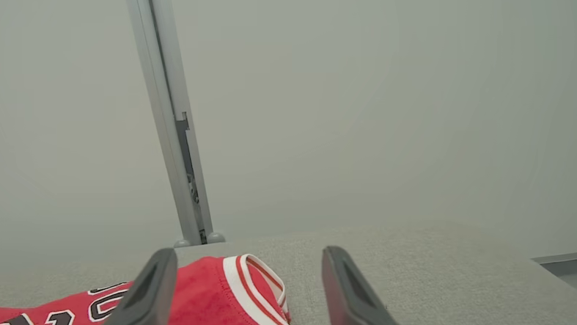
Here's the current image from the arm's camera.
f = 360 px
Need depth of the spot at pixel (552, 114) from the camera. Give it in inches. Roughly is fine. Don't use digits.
thirty-one inches

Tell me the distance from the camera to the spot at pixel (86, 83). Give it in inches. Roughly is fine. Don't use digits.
twenty-five inches

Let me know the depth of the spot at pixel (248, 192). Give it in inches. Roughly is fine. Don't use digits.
twenty-nine inches

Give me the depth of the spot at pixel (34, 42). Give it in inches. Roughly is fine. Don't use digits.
twenty-four inches

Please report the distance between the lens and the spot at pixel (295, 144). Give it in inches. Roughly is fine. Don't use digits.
twenty-nine inches

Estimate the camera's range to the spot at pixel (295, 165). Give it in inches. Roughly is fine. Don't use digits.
twenty-nine inches

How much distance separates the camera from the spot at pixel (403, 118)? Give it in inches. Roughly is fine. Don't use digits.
twenty-nine inches

